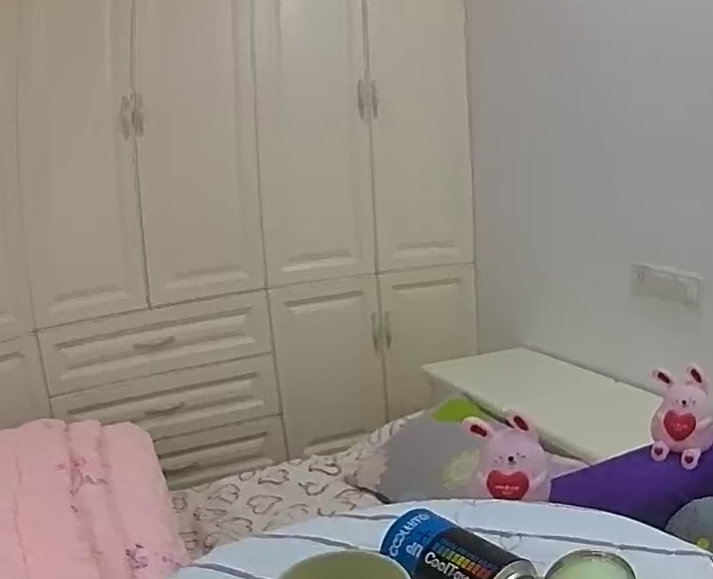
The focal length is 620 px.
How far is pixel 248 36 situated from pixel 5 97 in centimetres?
82.3

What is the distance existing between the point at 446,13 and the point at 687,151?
47.03 inches

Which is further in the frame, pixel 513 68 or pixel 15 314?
pixel 513 68

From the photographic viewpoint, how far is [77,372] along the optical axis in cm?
188.1

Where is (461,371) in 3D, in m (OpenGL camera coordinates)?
(0.318, -0.248, -1.853)

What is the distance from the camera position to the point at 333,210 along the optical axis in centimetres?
213.3

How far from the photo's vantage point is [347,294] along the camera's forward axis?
2185mm

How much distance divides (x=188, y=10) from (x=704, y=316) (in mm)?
1806

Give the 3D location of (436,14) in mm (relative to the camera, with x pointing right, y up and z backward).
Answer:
(258, 1046, -2163)

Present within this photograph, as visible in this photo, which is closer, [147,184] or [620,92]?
[620,92]

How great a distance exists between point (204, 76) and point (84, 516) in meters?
1.430

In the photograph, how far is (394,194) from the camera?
220.0 cm

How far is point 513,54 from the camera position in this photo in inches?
76.48

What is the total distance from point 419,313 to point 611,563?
1.931 metres

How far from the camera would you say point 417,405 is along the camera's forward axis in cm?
232.7

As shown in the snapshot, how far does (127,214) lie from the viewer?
6.220 ft

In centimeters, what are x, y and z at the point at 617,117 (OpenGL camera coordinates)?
(68.0, 49.3, -154.0)

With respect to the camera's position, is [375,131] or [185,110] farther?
[375,131]

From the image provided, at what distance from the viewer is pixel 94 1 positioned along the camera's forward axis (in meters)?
1.772

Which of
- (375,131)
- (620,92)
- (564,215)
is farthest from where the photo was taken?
(375,131)

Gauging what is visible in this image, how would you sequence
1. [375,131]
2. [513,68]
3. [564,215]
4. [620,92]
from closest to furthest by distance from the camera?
[620,92] → [564,215] → [513,68] → [375,131]

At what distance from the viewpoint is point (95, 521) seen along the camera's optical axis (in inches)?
39.91

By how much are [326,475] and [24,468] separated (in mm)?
800
